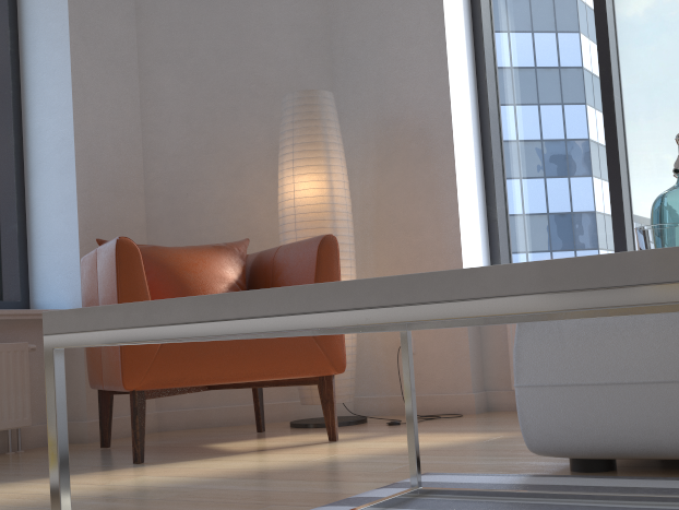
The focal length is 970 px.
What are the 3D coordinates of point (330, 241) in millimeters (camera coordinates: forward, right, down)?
(3708, -36, -50)

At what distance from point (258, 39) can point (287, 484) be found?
115 inches

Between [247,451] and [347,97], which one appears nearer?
[247,451]

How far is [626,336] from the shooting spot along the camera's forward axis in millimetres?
2378

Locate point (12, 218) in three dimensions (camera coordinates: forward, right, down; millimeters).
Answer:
(4493, -1531, -168)

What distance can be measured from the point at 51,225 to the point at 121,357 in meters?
1.36

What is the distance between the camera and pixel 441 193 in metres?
4.68

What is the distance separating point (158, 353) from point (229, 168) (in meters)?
1.70

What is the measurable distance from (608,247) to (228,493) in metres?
2.79

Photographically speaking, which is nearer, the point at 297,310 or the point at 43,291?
the point at 297,310

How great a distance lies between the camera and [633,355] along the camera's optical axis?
2.36 m

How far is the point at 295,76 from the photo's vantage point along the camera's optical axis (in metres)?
4.99

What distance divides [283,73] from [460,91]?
91 centimetres

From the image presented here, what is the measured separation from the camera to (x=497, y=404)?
15.2 ft

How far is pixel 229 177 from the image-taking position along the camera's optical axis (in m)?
4.85

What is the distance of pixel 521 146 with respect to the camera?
498 cm

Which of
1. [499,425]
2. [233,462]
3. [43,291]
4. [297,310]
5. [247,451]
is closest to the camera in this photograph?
[297,310]

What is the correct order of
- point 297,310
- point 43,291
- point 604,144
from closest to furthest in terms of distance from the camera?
point 297,310
point 43,291
point 604,144

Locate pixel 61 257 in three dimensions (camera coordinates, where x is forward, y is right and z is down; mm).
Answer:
(4390, -1270, 10)

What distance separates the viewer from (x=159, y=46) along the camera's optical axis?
15.9 ft

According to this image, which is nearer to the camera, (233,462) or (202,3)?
(233,462)

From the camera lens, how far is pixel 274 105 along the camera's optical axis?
16.2 feet

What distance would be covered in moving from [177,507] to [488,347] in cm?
260
